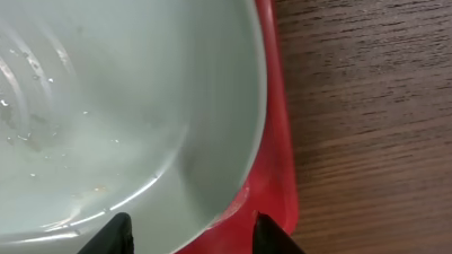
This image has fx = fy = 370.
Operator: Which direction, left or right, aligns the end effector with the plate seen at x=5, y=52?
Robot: left
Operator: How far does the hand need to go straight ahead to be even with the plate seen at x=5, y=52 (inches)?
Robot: ~0.5 inches
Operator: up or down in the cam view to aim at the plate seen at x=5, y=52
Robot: up
